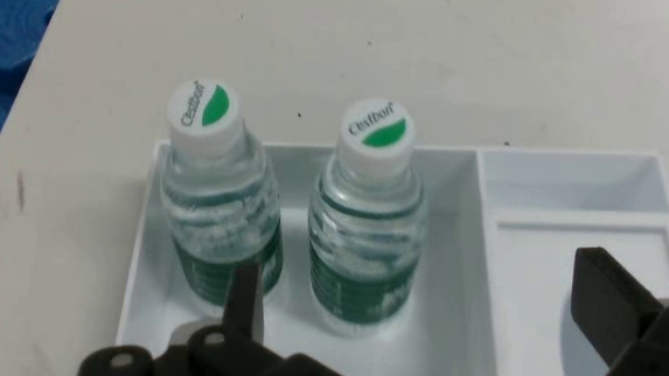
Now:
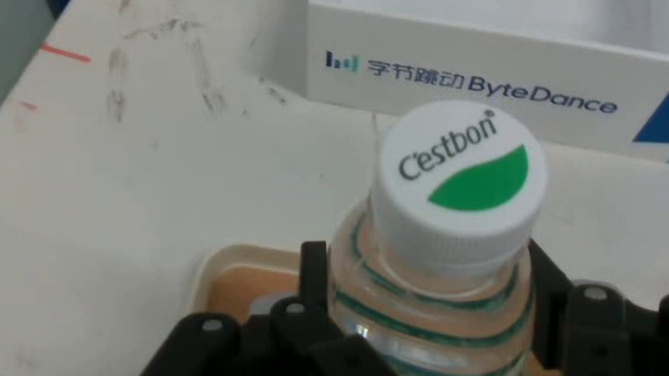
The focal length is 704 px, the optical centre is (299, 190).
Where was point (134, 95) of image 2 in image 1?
out of view
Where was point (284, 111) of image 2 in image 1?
out of view
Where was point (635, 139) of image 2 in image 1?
out of view
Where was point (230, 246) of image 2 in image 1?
out of view
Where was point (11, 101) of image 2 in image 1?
out of view
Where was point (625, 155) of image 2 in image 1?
out of view
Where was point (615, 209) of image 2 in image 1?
out of view
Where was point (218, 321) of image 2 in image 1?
on the gripper
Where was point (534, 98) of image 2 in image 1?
out of view
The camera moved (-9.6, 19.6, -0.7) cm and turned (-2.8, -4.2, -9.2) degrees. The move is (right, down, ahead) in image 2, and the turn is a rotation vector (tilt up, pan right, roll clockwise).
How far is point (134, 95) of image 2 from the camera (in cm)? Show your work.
In image 1: out of view, so can't triangulate
Depth ≈ 43.3 cm
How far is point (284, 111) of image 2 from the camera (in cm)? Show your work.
In image 1: out of view, so can't triangulate
Depth ≈ 42.7 cm
